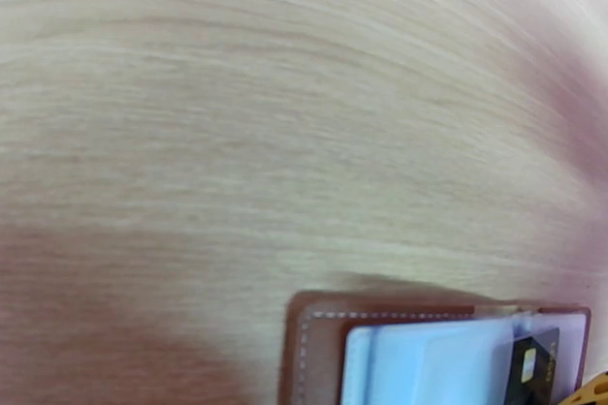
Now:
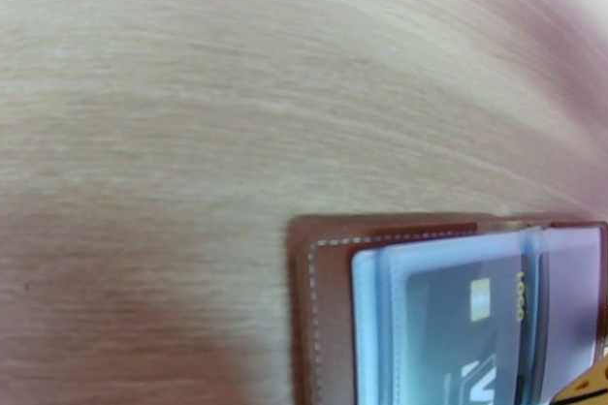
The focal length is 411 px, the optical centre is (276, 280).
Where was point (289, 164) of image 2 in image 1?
[140, 292]
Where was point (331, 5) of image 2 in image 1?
[201, 71]
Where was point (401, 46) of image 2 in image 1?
[296, 113]
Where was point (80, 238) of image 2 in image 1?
out of view
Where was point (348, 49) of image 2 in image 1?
[219, 130]
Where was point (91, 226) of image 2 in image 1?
out of view
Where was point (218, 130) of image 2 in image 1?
[58, 260]
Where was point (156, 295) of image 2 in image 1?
out of view
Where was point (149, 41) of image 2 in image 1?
out of view
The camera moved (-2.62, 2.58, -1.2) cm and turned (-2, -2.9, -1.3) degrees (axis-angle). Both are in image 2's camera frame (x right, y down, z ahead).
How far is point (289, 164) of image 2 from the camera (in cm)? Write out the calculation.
Match in image 1: (140, 292)
Lens distortion: too large to triangulate
Depth by eye ≈ 9.2 cm
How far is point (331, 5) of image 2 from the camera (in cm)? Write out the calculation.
Match in image 1: (201, 71)
Lens distortion: too large to triangulate
Depth by eye ≈ 9.1 cm
